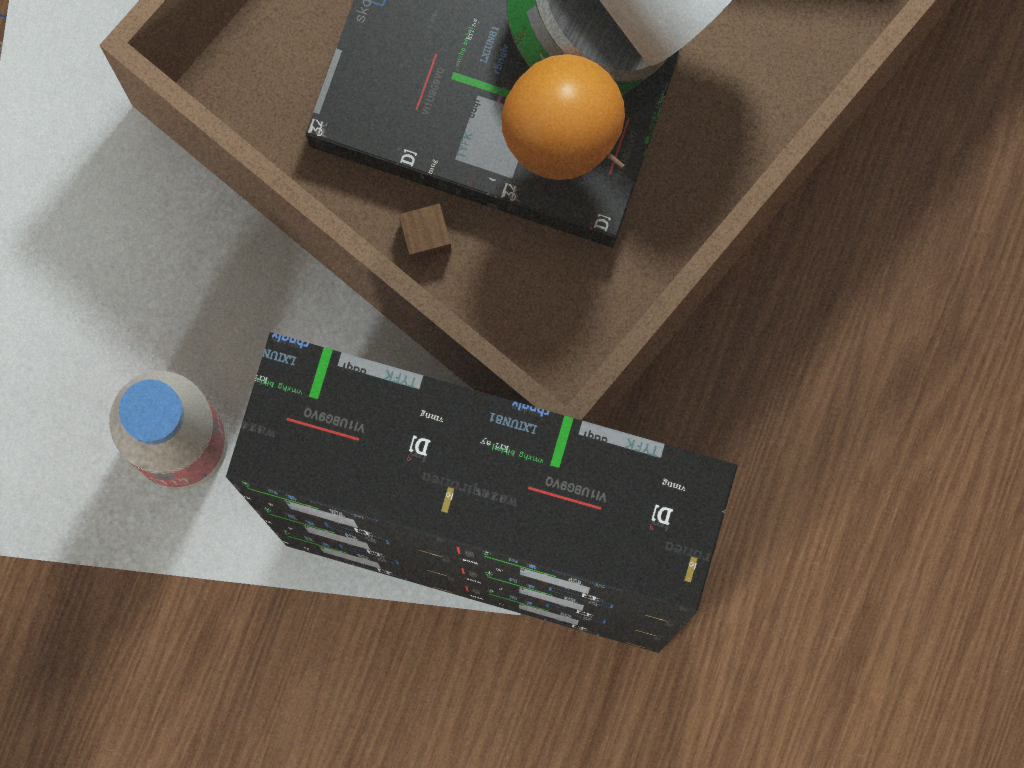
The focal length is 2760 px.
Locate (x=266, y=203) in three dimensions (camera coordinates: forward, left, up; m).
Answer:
(1.410, 0.125, 0.092)

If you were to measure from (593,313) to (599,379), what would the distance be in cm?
12.9

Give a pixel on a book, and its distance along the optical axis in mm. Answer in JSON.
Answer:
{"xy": [447, 109], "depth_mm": 1439}

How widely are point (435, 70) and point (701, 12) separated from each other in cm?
17.2

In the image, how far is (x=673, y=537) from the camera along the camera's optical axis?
44.43 inches

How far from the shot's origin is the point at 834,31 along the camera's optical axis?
4.839 feet

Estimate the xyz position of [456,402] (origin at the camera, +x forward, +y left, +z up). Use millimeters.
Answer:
(1137, 23, -8)

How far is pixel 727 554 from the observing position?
1.436 meters

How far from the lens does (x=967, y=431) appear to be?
1.446m

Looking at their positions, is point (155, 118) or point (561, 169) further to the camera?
point (155, 118)

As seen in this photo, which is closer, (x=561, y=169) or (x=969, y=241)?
(x=561, y=169)

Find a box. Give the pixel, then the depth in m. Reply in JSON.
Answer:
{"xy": [479, 494], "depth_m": 1.131}

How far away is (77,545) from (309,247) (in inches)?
7.74

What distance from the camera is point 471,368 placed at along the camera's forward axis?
4.521 ft

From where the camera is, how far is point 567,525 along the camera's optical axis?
3.705ft

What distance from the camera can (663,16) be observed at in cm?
133.8

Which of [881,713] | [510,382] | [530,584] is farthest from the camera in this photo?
[881,713]

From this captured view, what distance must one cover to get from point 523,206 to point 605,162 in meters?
0.049

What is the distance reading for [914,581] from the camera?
4.704 ft
